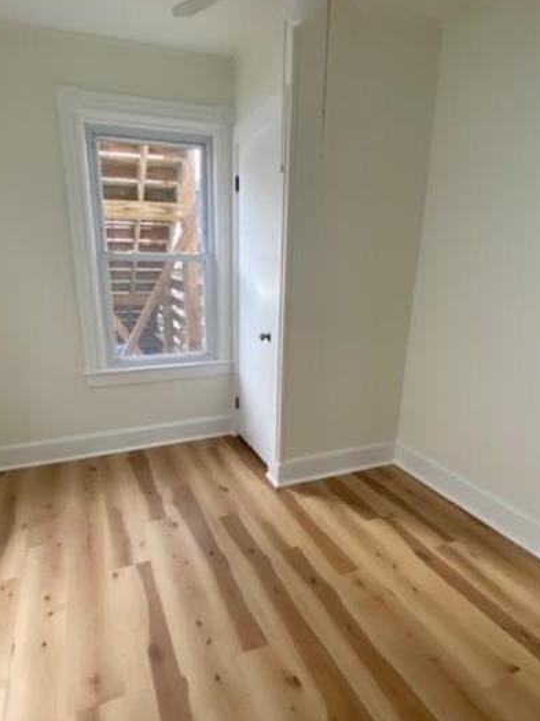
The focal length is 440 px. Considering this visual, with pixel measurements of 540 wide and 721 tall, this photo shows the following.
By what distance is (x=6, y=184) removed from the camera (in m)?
2.46

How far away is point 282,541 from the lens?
214cm

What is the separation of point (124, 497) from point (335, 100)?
2.40 metres

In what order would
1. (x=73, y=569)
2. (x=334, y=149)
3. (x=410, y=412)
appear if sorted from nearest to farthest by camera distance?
(x=73, y=569) < (x=334, y=149) < (x=410, y=412)

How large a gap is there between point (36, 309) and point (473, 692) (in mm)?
2828

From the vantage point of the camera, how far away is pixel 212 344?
3227mm

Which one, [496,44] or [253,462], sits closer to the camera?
[496,44]

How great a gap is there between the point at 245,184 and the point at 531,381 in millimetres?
1932

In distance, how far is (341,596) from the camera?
5.93 feet

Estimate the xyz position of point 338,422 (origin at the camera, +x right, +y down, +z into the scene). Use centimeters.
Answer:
(42, 39, 274)

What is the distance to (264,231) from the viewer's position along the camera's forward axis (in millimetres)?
2560

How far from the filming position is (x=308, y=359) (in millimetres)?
2534

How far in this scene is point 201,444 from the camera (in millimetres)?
3164

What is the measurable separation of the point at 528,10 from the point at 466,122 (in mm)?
456

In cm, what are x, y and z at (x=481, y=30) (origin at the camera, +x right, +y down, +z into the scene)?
(100, -156, 222)

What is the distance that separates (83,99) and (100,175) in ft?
1.29

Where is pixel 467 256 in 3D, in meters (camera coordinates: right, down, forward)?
(1.04, -0.54, 2.40)

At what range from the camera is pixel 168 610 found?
1.69 meters

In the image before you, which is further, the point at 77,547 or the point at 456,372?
the point at 456,372

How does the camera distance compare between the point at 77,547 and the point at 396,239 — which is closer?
the point at 77,547

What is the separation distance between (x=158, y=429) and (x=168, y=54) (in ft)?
7.76

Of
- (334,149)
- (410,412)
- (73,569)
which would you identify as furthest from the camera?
(410,412)

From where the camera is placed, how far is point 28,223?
8.33ft
